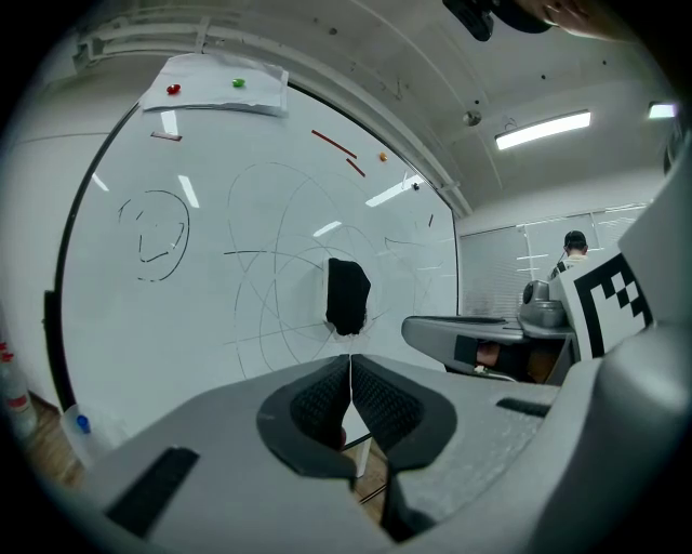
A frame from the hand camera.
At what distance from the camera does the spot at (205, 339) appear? 7.0 inches
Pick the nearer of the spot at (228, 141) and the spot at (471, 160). the spot at (228, 141)
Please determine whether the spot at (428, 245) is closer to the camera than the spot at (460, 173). yes
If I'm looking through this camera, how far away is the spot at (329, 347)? 11.5 inches
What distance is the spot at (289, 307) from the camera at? 10.0 inches
